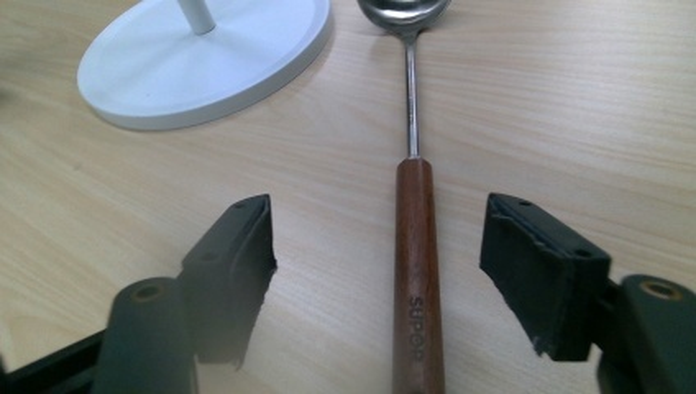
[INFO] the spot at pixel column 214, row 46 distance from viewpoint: 10.6 in
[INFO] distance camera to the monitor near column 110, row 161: Monitor not found
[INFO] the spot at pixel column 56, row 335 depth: 6.4 in
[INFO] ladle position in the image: column 419, row 271
